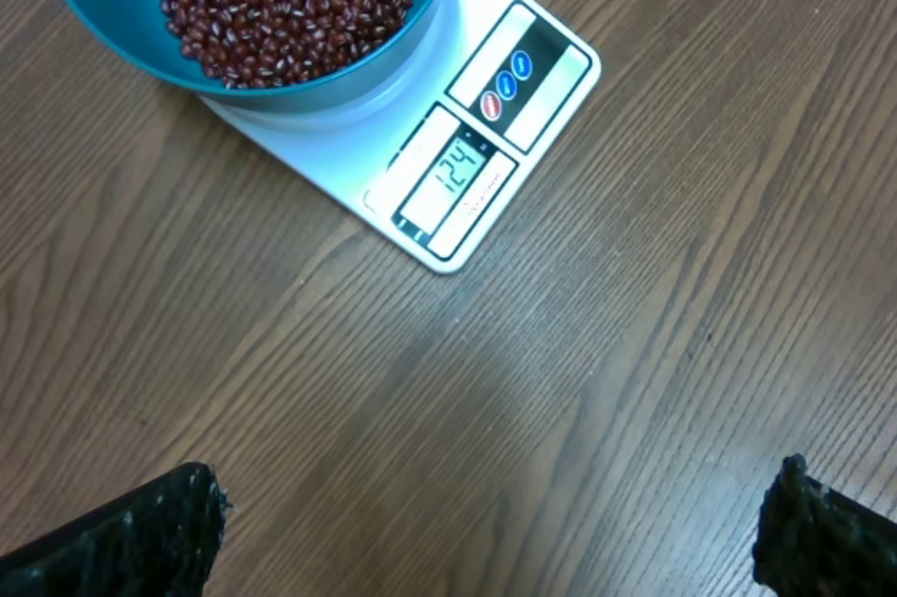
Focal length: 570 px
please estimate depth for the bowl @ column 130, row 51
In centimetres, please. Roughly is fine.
22 cm.
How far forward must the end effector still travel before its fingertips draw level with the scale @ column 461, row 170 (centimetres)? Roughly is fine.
23 cm.
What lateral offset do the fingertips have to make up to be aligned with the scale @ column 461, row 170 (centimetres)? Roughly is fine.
Left 2 cm.
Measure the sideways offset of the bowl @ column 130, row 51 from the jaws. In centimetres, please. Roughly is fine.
Left 15 cm.
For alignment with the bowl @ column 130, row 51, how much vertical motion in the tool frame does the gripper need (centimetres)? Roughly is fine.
Up 6 cm.
